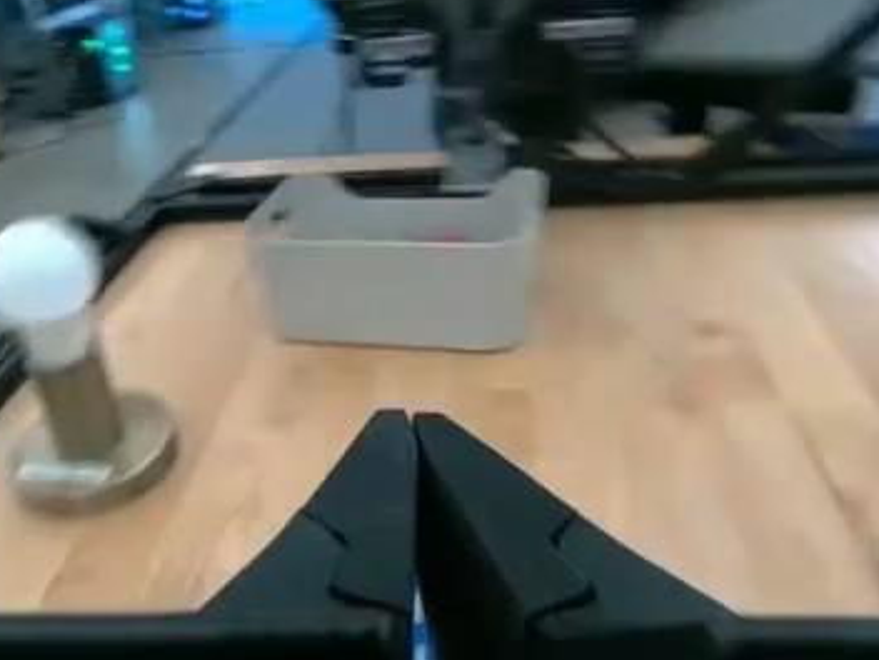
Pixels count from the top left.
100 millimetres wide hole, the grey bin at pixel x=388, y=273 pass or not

no

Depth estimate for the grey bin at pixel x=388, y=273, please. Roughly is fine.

525 millimetres

